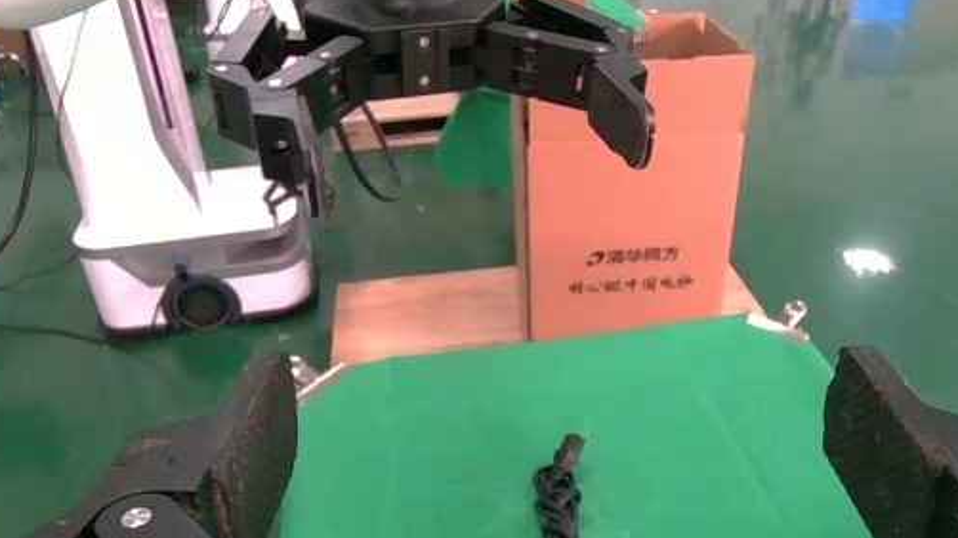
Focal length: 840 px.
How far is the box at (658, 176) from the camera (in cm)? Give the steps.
True size ≈ 41.2 cm
Opposite edges: (523, 176), (737, 176)
Apparent size = 737 − 523 = 214 px
Distance = focal length × true size ÷ apparent size = 840 × 41.2 ÷ 214 = 161.7 cm
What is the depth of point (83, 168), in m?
2.10
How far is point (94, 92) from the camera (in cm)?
201.4
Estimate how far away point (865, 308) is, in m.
2.13
